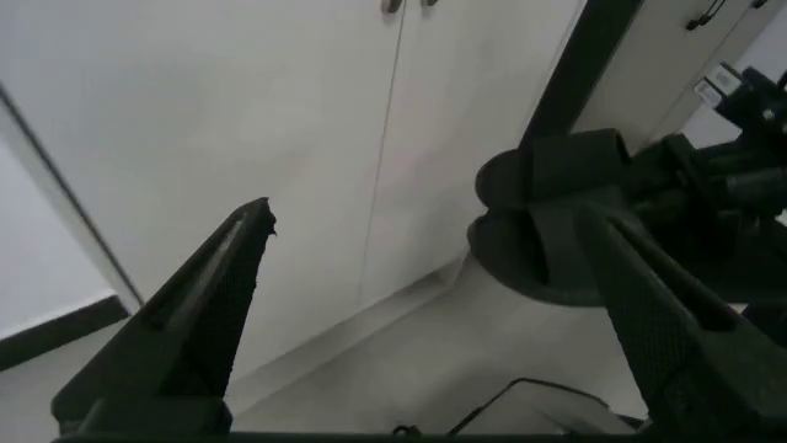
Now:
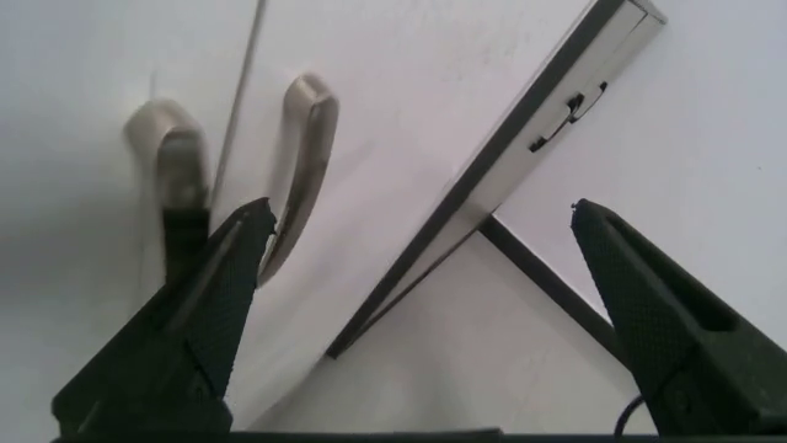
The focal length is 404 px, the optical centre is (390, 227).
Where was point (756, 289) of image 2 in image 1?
out of view
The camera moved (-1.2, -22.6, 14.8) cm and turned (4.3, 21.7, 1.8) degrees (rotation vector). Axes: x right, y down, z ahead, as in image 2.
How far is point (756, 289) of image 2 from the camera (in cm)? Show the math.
Match in image 1: out of view, so can't triangulate
Depth by eye ~ 73.3 cm
